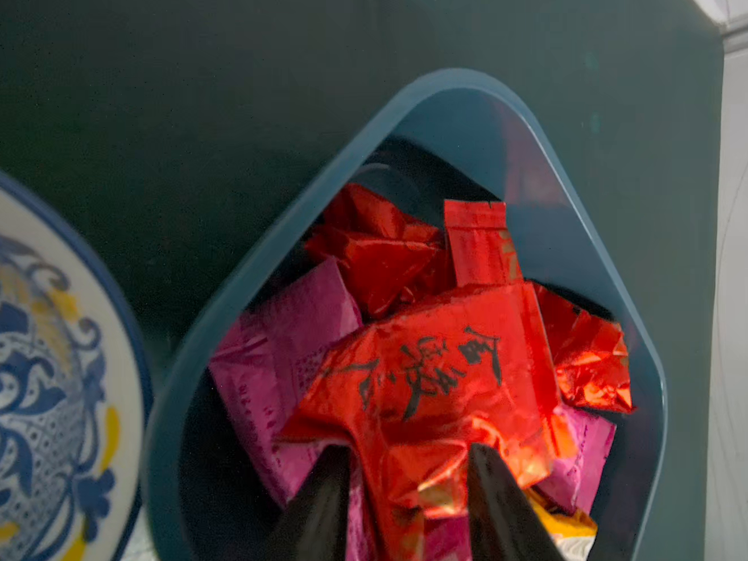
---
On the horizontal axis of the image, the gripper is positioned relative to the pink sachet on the left.
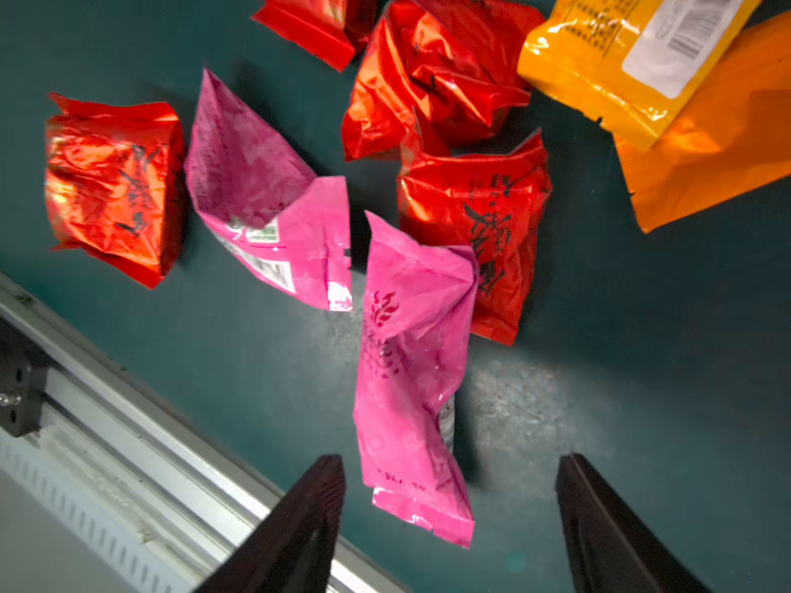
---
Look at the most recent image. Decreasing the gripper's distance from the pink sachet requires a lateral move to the left.
